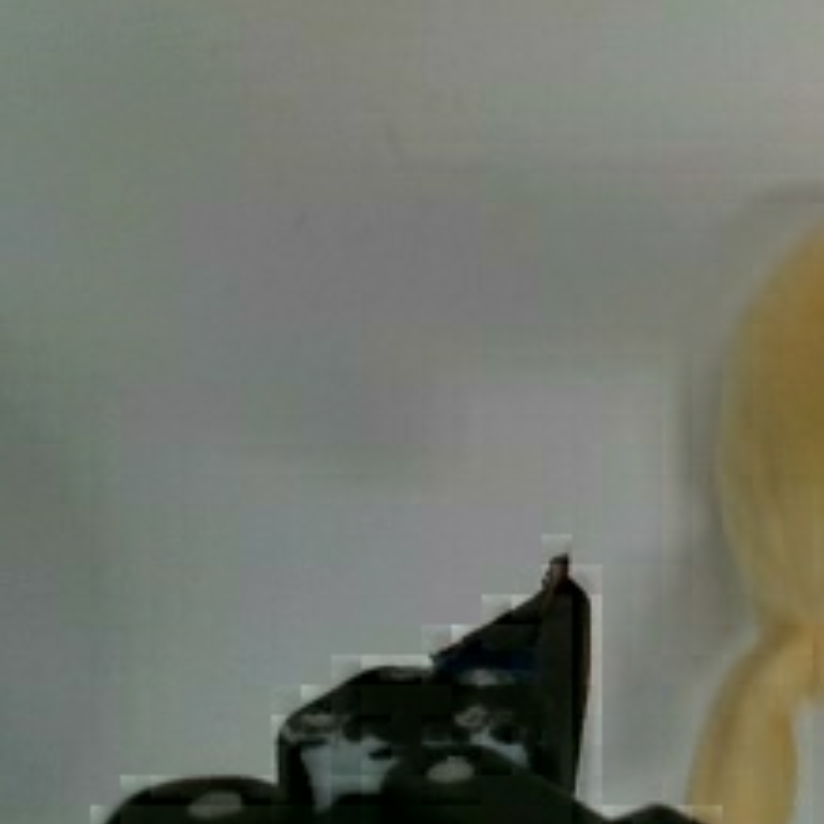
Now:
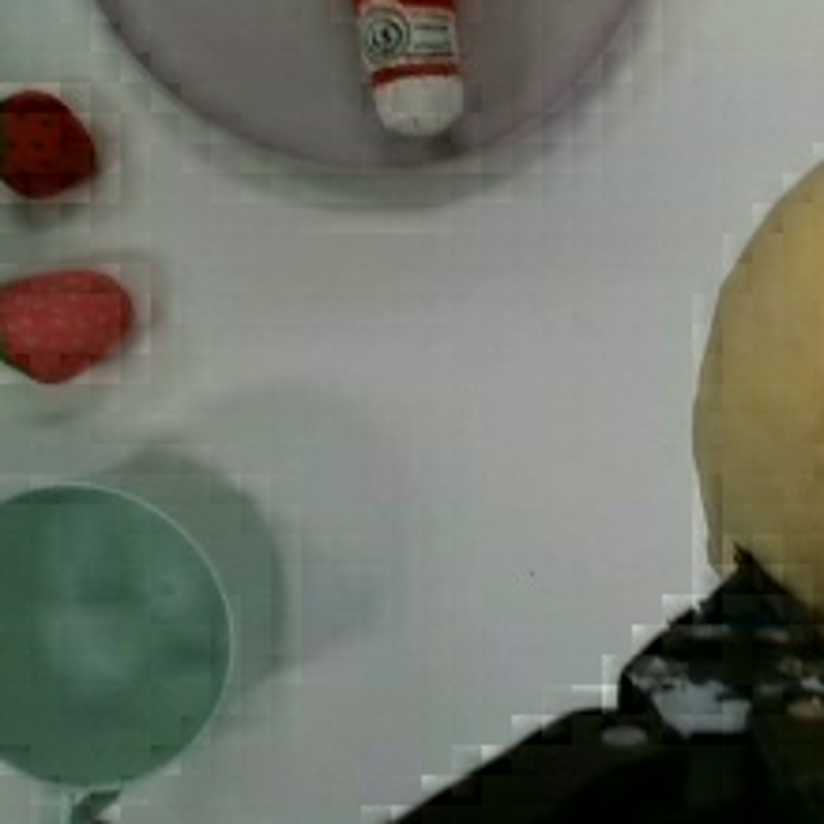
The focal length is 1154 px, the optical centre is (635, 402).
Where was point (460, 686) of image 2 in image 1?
out of view
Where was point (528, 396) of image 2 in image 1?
[289, 454]
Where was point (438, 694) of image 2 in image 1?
out of view
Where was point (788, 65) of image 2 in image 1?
out of view
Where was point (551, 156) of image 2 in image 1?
out of view
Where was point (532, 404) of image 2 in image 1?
[297, 471]
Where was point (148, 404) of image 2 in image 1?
out of view
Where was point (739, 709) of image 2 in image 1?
on the gripper
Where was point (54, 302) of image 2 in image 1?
out of view
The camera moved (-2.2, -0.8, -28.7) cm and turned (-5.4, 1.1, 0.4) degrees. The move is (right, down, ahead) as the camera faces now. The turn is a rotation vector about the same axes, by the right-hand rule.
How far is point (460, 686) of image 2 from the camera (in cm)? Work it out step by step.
Match in image 1: out of view, so can't triangulate
Depth ≈ 49.0 cm
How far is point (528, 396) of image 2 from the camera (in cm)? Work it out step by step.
Match in image 1: (289, 454)
Lens distortion: small
With the camera's turn undone = (289, 454) rotated by (5.4, -1.1, -0.4) degrees = (265, 348)
Disparity in x = 265 - 528 = -263 px
Pixels from centre = 265 - 635 = -370 px
Depth = (focal length * move right - pixels from centre * move ahead) / disparity = (1154 * (-2.2) - (-370) * (-28.7)) / (-263) = (-2538.8 - 10619) / (-263) = -13157.8 / (-263) = 50.0 cm
